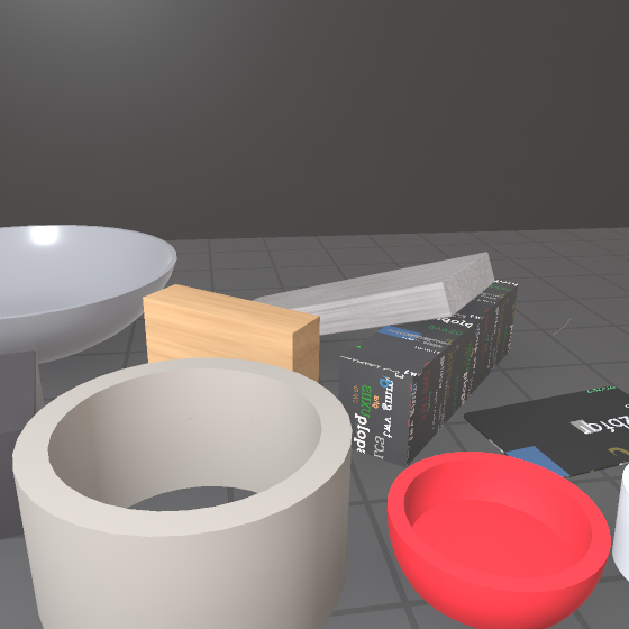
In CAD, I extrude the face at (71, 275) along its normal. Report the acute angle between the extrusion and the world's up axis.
39 degrees
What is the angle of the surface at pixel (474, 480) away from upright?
10 degrees
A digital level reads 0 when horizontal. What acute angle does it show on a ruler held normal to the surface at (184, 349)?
0 degrees
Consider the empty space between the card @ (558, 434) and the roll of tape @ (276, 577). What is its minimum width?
81 millimeters
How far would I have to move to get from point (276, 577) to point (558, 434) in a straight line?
163 millimeters
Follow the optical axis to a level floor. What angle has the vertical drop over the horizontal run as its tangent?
21 degrees
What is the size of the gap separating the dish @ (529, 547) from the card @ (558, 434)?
22 millimeters
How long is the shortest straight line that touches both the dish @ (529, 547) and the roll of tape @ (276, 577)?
12 millimeters
